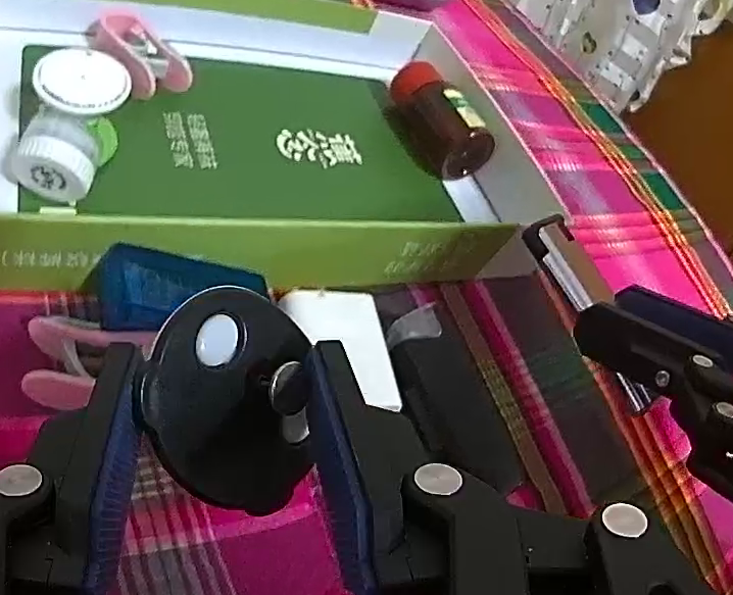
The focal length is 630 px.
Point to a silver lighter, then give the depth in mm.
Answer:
(562, 265), 212 mm

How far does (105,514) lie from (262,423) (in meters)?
0.046

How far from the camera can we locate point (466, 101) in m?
0.303

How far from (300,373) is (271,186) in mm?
133

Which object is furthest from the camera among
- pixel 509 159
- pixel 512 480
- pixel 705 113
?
pixel 705 113

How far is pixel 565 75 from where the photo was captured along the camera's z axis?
0.466m

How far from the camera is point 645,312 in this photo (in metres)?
0.209

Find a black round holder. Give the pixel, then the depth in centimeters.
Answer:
[221, 402], 11.4 centimeters

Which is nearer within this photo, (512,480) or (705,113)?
(512,480)

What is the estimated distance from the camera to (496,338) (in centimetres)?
24.8

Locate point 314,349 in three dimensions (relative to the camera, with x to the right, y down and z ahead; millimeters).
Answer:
(-9, 10, 116)

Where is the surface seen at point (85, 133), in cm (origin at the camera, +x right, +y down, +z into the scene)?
(-8.7, -5.0, 17.6)

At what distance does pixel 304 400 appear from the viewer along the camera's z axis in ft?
0.398

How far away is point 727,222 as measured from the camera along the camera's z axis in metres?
0.975

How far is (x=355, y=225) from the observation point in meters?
0.195

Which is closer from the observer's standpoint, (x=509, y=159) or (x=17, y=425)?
(x=17, y=425)

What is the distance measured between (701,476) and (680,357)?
0.045 meters

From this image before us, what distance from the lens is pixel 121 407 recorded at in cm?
9.3

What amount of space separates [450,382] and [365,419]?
4.14 inches
